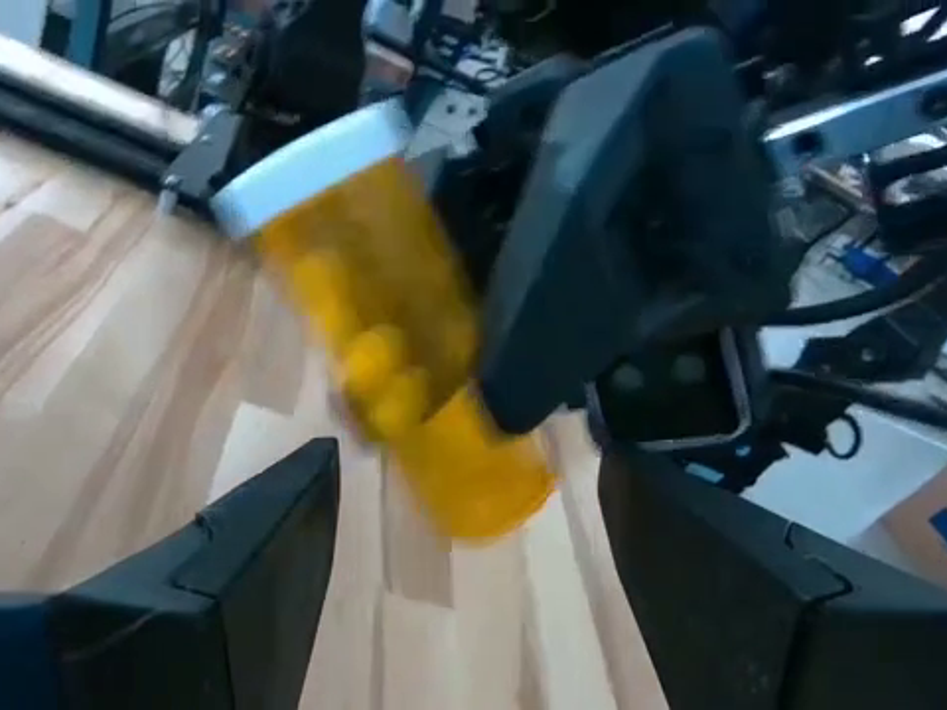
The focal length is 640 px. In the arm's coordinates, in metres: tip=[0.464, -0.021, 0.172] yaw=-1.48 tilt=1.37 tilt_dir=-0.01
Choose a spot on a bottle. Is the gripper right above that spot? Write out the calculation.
Bottle: at (383, 336)
Going straight down, the gripper lands at: (483, 472)
Gap right in the picture ≈ -0.027 m
Gap up in the picture ≈ -0.005 m (as if seen from straight overhead; perspective puts the point's pixel above the landing spot)
Picture right, in the arm's axes = (cos(yaw), sin(yaw)) = (cos(-1.48), sin(-1.48)) = (0.091, -0.996)
Picture up, in the arm's axes = (-sin(yaw), cos(yaw)) = (0.996, 0.091)
Move = gap right × picture right + gap up × picture up = -0.027 × (0.091, -0.996) + (-0.005) × (0.996, 0.091) = (-0.007, 0.026) m
Target = tip + move = (0.464, -0.021) + (-0.007, 0.026) = (0.457, 0.005) m
Distance to move = √((-0.007)² + 0.026²) = 0.027 m
Lined up (within 0.02 m)? 0.027 ≥ 0.02, so no
